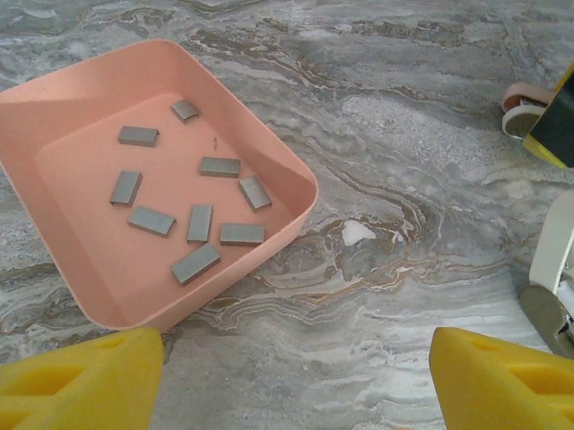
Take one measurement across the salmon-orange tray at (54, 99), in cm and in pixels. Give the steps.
Real span ≈ 13.3 cm
Edge pixels: (43, 240), (240, 103)
Span in pixels = sqrt((240 - 43)^2 + (240 - 103)^2) = 240 px
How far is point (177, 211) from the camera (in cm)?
22.6
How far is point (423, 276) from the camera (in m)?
0.217
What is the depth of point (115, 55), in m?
0.240
